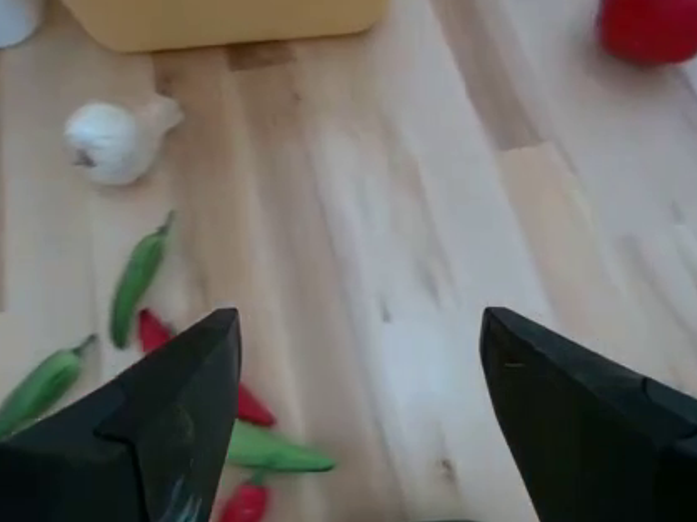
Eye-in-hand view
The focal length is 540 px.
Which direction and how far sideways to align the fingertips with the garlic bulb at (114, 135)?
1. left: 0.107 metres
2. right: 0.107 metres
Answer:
1.
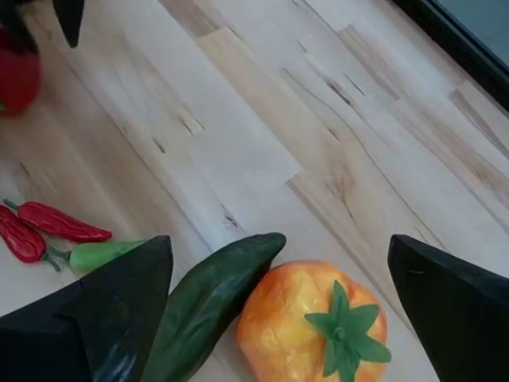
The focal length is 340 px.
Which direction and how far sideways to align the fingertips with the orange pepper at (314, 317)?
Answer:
right: 0.020 metres
